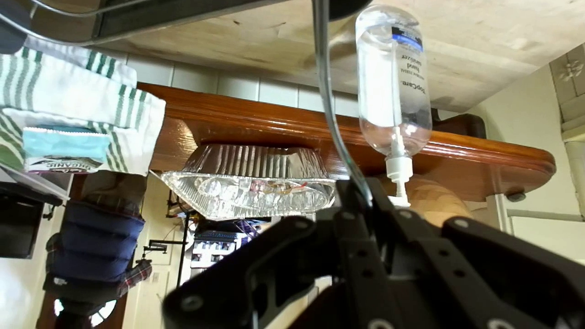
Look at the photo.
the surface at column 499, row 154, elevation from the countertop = 0.142 metres
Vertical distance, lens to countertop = 0.348 metres
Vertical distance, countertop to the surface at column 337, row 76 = 0.000 metres
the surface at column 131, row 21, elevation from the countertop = 0.105 metres
